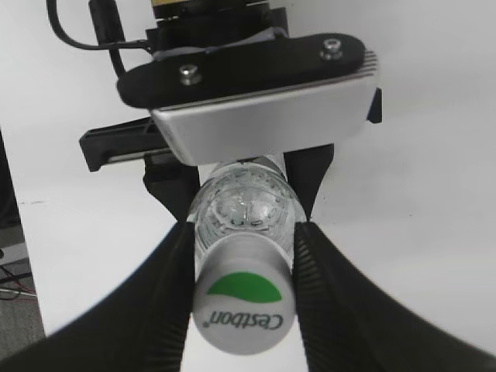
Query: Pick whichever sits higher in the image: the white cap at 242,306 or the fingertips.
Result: The fingertips.
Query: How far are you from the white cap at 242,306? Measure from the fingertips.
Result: 0.018 meters.
